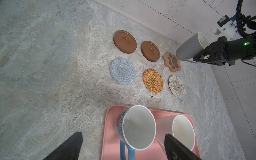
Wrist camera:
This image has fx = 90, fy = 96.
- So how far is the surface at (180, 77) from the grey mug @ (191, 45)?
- Roughly 16 centimeters
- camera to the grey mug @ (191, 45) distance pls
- Roughly 39 centimeters
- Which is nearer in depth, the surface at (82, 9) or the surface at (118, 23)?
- The surface at (82, 9)
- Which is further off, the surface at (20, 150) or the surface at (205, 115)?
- The surface at (205, 115)
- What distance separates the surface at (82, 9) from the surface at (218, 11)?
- Roughly 66 centimeters
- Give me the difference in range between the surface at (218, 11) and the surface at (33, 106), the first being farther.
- Roughly 25 centimeters
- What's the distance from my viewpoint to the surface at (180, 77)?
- Roughly 49 centimeters
